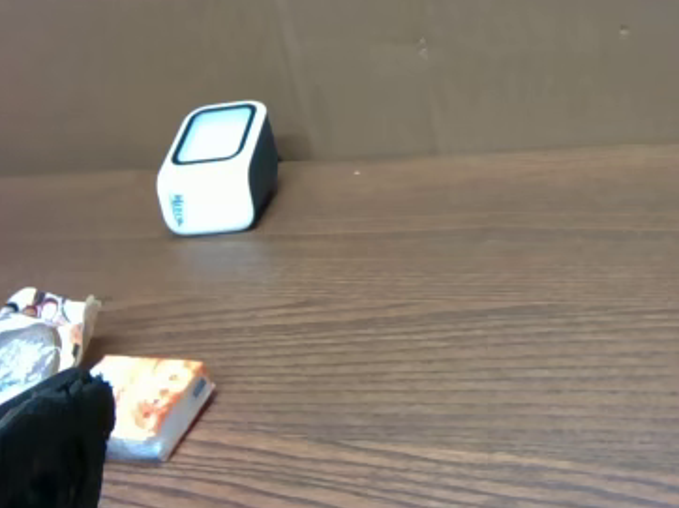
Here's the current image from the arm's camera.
The gripper's remaining advance to be level with the packet at (29, 343) is 242 millimetres.
The side of the gripper that the packet at (29, 343) is on is the left.
